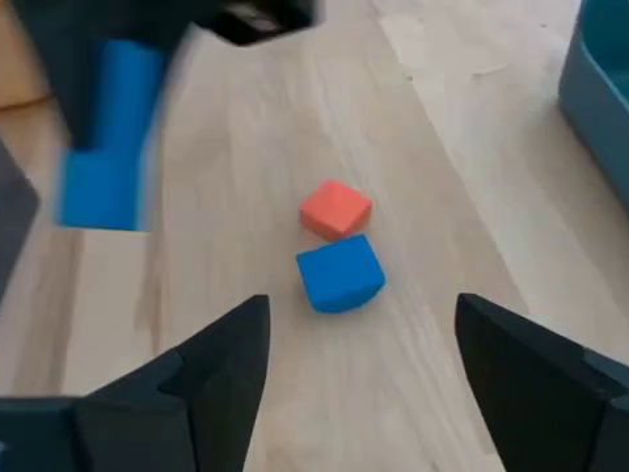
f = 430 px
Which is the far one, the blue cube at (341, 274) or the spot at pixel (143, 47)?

Comparing the spot at pixel (143, 47) and the blue cube at (341, 274), the more distant object is the blue cube at (341, 274).

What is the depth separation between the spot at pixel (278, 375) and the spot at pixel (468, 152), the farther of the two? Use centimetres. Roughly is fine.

The spot at pixel (468, 152) sits deeper in the scene than the spot at pixel (278, 375), by 8 centimetres.

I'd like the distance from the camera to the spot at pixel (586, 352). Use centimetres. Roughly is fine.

The image puts the spot at pixel (586, 352) at a depth of 7 centimetres.

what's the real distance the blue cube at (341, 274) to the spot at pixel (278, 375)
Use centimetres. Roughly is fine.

Measured point to point, the blue cube at (341, 274) and the spot at pixel (278, 375) are 6 centimetres apart.

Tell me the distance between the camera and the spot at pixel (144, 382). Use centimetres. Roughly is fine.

The spot at pixel (144, 382) lies at roughly 6 centimetres from the camera.

